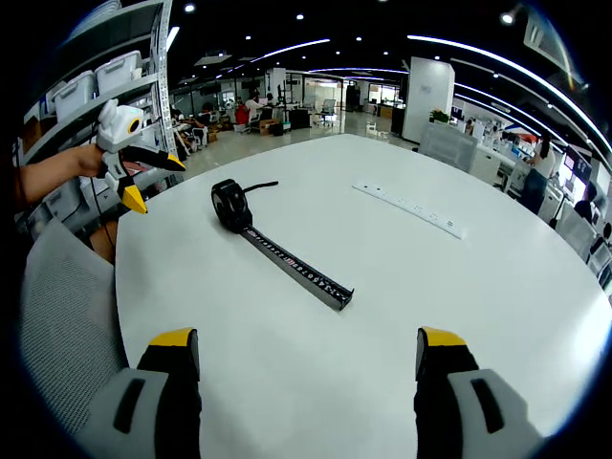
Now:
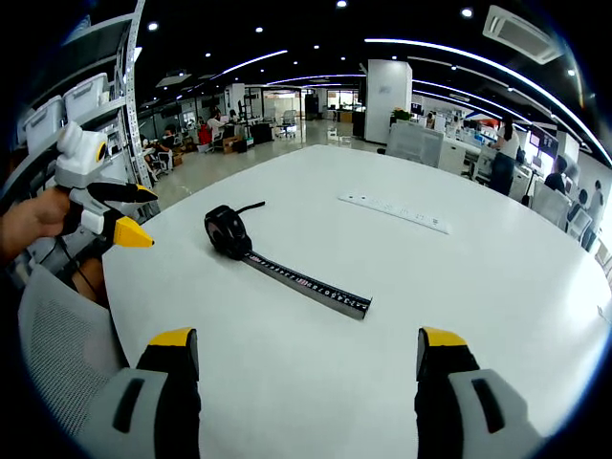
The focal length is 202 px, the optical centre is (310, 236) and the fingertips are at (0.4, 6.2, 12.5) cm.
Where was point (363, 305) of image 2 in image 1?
[343, 295]
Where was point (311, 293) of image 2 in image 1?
[295, 274]
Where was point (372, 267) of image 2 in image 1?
[368, 259]
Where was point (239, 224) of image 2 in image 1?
[240, 197]
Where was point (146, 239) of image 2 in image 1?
[141, 207]
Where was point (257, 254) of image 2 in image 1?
[255, 229]
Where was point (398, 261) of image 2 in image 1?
[398, 257]
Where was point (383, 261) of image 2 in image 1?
[382, 255]
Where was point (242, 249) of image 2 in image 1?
[241, 222]
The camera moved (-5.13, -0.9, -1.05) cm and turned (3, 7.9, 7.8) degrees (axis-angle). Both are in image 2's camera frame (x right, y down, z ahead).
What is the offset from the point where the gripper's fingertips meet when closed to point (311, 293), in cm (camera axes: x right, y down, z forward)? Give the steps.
Same point in image 1: (295, 274)
Lens distortion: small
Without the rotation = (295, 274) rotated by (-3, -7.9, -7.8) degrees = (273, 290)
Shift in x = 273 - 311 = -38 px
Pixels from centre = 273 - 310 = -37 px
Depth = (focal length × move right - pixels from centre × move ahead) / shift = (202 × (-5.13) - (-37) × (-1.05)) / (-38) = (-1036.26 - 38.85) / (-38) = -1075.11 / (-38) = 28.3 cm
Right of the camera = (x - centre x) × depth / focal length = (311 - 310) × 28.3 / 202 = 0.1 cm
Down from the camera = (y - centre y) × depth / focal length = (293 - 236) × 28.3 / 202 = 8.0 cm
Offset = (right, down, depth) - fingertips = (0.1, 8.0, 28.3) - (0.4, 6.2, 12.5) = (-0.3, 1.8, 15.8) cm
Between the fingers? no
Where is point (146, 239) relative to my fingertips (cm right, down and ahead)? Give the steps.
Same point in image 1: (141, 207)
Lens distortion: too large to triangulate
Estimated depth ≈ 16.6 cm
Right of the camera ≈ -17.7 cm
Down from the camera ≈ 0.3 cm
Offset = (right, down, depth) - fingertips = (-17.7, 0.3, 16.6) - (0.4, 6.2, 12.5) = (-18.1, -5.9, 4.1) cm
Between the fingers? no
